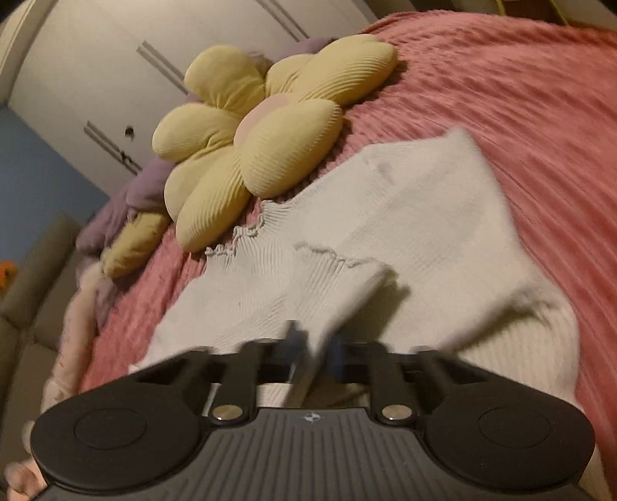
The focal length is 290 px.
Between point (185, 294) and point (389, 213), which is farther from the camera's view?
point (185, 294)

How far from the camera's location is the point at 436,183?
0.532 feet

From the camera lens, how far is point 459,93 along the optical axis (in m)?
0.205

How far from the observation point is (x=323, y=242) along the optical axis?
0.699ft

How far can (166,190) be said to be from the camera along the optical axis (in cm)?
53.9

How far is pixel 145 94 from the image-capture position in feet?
5.039

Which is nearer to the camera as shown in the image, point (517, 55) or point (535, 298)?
point (535, 298)

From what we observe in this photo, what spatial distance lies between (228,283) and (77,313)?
31.95 inches

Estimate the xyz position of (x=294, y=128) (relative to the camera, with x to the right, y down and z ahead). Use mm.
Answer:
(-20, -149, 298)

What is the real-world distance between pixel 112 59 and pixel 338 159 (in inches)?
86.52

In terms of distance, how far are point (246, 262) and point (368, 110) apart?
0.223 meters

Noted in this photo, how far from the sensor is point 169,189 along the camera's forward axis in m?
0.532

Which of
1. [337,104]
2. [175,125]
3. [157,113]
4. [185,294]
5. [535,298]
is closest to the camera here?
[535,298]

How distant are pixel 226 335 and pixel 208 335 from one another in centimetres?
3.2

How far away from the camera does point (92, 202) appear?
188.5 centimetres

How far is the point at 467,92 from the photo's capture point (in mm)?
201

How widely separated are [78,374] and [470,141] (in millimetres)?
1026

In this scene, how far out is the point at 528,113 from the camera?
5.76 inches

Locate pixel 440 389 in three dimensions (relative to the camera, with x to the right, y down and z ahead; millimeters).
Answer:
(32, 32, 62)

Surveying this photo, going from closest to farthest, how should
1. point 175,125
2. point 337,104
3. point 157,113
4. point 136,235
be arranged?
1. point 337,104
2. point 175,125
3. point 136,235
4. point 157,113

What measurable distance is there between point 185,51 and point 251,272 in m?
1.955

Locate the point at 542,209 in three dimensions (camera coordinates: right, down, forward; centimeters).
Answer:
(12.2, -2.7, 11.5)
